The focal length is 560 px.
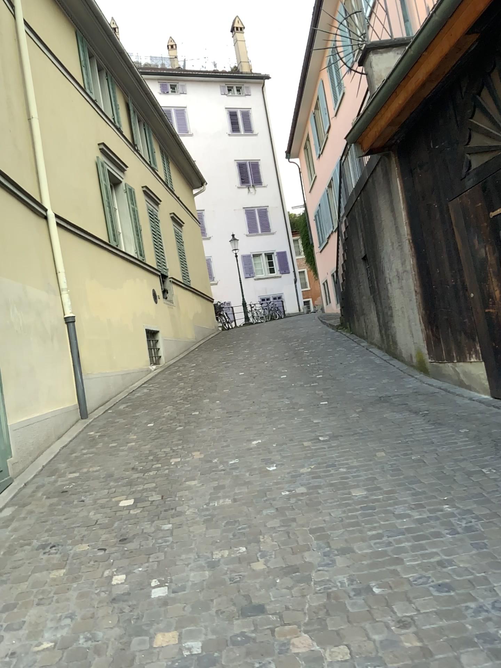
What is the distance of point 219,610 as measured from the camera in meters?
2.56

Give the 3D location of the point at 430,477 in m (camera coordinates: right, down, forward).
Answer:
(1.24, 1.01, 3.86)

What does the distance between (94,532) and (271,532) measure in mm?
1227

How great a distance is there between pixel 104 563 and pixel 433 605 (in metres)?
1.81

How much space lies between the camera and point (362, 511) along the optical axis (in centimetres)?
345

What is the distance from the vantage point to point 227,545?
10.6ft

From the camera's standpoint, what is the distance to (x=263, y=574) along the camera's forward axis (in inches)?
112

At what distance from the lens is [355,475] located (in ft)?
13.5

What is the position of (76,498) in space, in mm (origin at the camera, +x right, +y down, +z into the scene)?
(-1419, 1343, 4500)

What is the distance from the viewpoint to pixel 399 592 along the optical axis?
8.27ft

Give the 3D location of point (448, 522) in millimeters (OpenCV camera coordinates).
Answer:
(1118, 1075, 3158)

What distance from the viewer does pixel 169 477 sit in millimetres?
4691

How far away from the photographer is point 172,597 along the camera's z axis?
8.94 feet

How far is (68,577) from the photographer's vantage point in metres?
3.08
